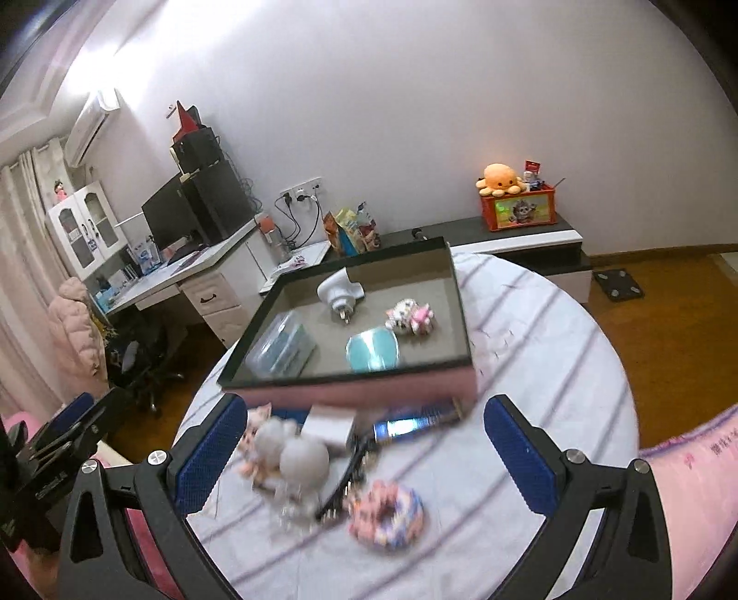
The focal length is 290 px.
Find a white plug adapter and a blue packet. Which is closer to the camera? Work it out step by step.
White plug adapter: at (341, 289), depth ≈ 38.8 cm
Blue packet: at (414, 423), depth ≈ 23.3 cm
Depths: 23.3 < 38.8
Answer: blue packet
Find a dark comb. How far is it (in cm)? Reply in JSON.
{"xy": [346, 480], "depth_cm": 21.0}
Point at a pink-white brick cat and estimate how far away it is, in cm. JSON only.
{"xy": [410, 316], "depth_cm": 32.1}
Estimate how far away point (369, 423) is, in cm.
25.9
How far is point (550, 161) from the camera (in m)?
0.985
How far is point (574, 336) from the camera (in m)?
0.240
